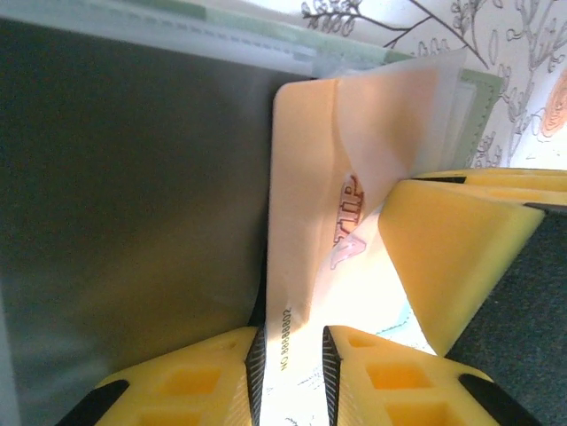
The distance between the camera and the peach card seen at (306, 177) comes out to 78 millimetres.
In camera coordinates, the pale orange card seen at (306, 222) has a depth of 83 millimetres.
From the lens, pixel (341, 244) is about 95 millimetres away.
The distance between the lens and pixel (189, 170) is 66 millimetres.
